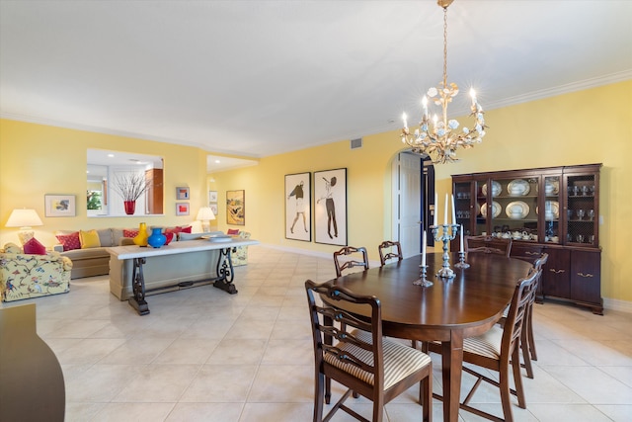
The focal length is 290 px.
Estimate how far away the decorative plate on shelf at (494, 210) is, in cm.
403.9
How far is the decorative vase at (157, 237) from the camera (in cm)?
363.3
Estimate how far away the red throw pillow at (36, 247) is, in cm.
405.5
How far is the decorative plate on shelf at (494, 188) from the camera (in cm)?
403.1
